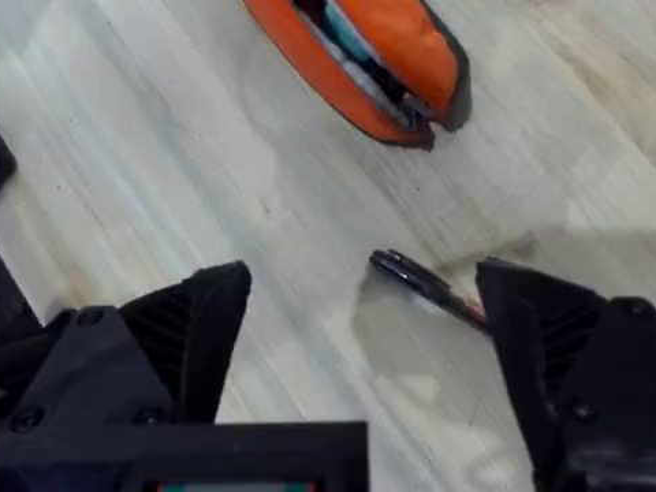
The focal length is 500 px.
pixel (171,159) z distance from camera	395 millimetres
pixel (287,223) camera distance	362 millimetres
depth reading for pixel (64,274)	443 millimetres
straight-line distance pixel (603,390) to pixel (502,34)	258 millimetres
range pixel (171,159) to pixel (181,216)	45 millimetres
